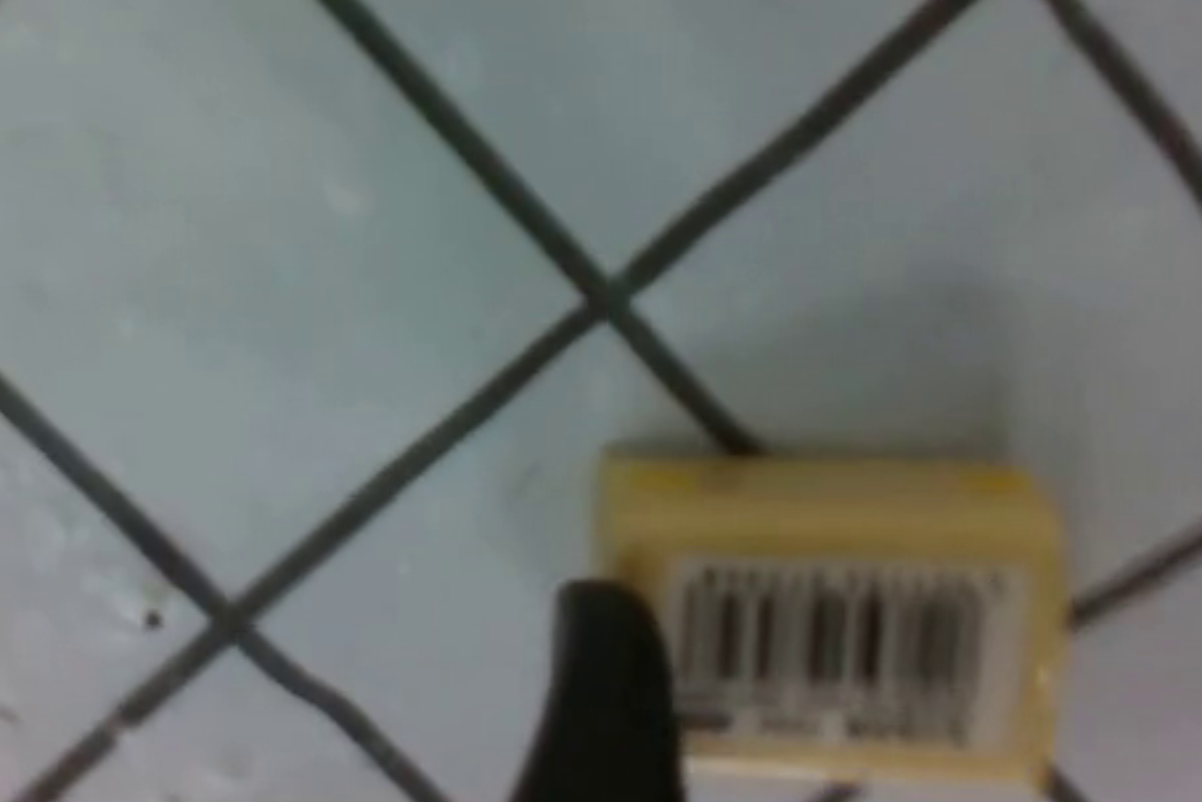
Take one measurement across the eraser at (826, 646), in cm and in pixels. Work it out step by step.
Actual span ≈ 2.6 cm
Opposite edges: (822, 776), (834, 459)
Span in the image = sqrt((834 - 822)^2 + (776 - 459)^2) = 317 px
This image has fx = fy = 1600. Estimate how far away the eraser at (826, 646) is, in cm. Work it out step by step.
Depth = focal length * actual span / span in the image = 1600 * 2.6 / 317 = 13.1 cm
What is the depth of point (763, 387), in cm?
13.8
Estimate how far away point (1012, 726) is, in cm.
13.0
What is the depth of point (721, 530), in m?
0.128
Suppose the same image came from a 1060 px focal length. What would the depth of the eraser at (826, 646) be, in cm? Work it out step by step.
Depth = focal length * actual span / span in the image = 1060 * 2.6 / 317 = 8.7 cm
